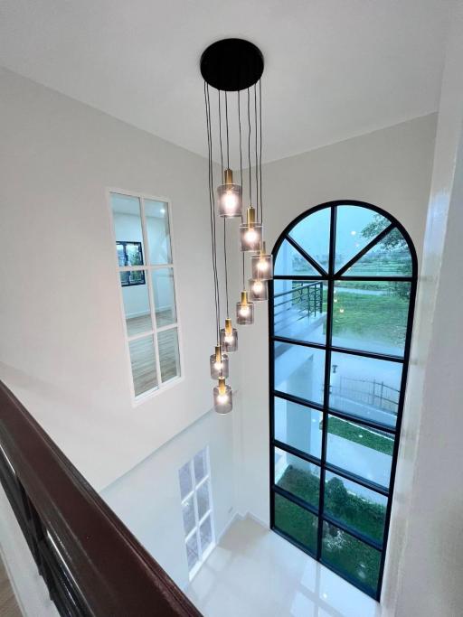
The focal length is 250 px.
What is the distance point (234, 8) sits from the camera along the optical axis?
122 cm

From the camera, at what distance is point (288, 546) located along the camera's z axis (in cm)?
376

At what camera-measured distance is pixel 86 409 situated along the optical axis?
2.07m

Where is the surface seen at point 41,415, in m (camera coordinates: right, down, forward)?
(-1.39, 0.78, 1.81)

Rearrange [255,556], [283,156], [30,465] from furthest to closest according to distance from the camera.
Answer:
[255,556] → [283,156] → [30,465]

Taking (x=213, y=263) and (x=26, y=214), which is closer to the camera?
(x=26, y=214)

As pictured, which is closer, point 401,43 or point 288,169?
point 401,43

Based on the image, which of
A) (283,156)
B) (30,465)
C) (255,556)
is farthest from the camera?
(255,556)

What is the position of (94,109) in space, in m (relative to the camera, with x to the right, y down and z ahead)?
(-1.07, -1.56, 1.94)

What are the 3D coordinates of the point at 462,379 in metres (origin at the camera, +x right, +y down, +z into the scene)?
(0.39, 0.12, 0.42)

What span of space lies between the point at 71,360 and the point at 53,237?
3.08ft

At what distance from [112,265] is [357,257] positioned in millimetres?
2504

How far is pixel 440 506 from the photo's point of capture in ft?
1.47

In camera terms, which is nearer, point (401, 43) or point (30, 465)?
point (30, 465)

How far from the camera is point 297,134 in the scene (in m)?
2.41

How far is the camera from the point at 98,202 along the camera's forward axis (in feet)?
6.60

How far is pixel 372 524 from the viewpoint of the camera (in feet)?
10.3

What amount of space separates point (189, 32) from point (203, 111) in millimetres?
713

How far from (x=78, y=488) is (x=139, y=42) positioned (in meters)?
2.08

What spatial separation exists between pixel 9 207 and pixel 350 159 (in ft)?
9.65

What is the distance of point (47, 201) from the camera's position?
5.73 feet

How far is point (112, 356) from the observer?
221 cm

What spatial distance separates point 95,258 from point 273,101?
1.88m
